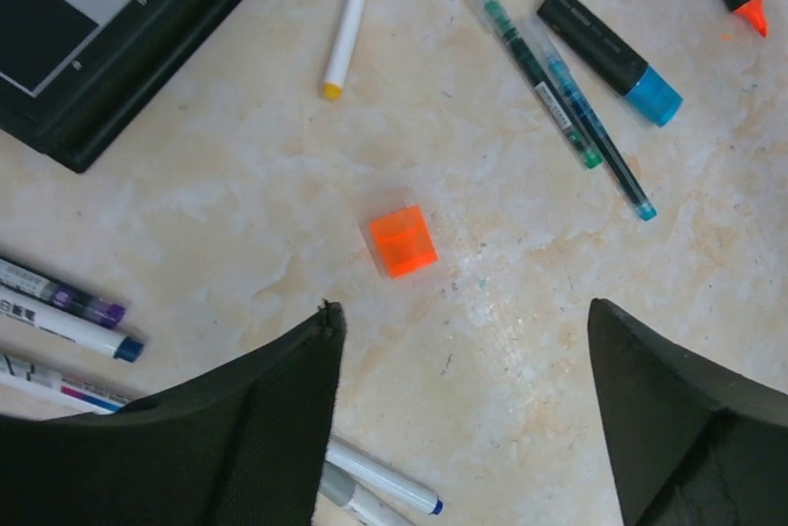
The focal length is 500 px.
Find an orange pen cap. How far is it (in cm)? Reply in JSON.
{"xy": [403, 242], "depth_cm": 24.7}
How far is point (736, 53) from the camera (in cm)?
35.4
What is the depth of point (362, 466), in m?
0.236
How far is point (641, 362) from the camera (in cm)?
10.0
